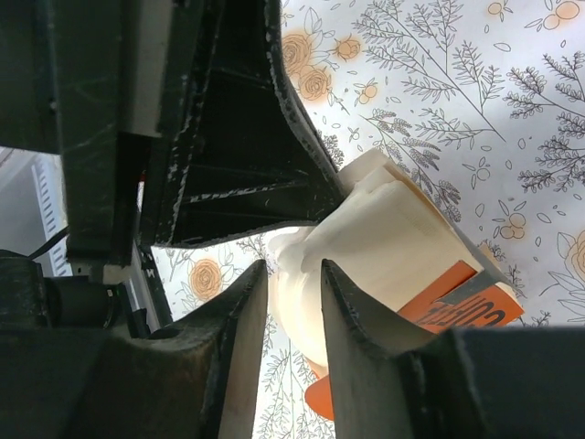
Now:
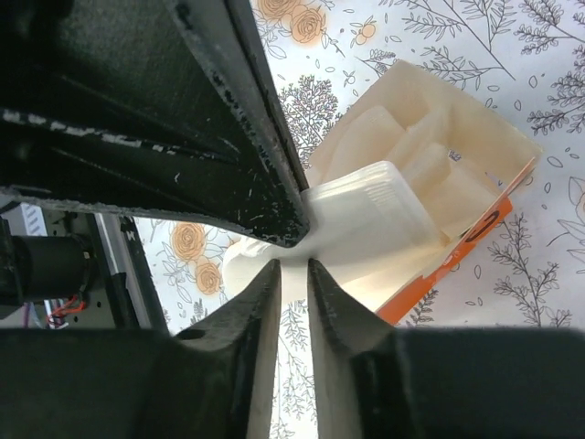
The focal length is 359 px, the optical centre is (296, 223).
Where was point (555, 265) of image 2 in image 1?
[547, 314]
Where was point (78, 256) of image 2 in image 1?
[102, 294]
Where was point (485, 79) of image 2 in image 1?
[478, 139]
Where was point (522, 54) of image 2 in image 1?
[511, 118]
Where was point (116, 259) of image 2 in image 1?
[137, 296]
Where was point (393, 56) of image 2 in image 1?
[394, 115]
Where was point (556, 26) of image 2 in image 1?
[540, 94]
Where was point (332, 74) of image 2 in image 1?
[338, 130]
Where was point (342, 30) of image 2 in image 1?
[346, 90]
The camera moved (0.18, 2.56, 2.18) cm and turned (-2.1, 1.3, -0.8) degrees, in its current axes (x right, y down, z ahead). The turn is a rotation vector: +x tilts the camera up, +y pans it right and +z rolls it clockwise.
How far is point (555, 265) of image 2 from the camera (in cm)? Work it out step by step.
In image 1: (547, 314)
Lens distortion: small
With the camera's turn undone = (547, 314) rotated by (2.1, -1.3, 0.8) degrees = (532, 302)
Shift in y = 302 - 265 = 37 px
Pixels from centre = 302 - 223 = 79 px
Depth = (focal length * move down - pixels from centre * move ahead) / shift = (359 * 2.56 - 79 * 2.18) / 37 = (919.04 - 172.22) / 37 = 746.82 / 37 = 20.2 cm
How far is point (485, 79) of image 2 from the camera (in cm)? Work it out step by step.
In image 1: (478, 139)
Lens distortion: small
With the camera's turn undone = (478, 139) rotated by (2.1, -1.3, 0.8) degrees = (471, 129)
Shift in y = 129 - 79 = 50 px
Pixels from centre = 129 - 223 = -94 px
Depth = (focal length * move down - pixels from centre * move ahead) / shift = (359 * 2.56 - (-94) * 2.18) / 50 = (919.04 - (-204.92)) / 50 = 1123.96 / 50 = 22.5 cm
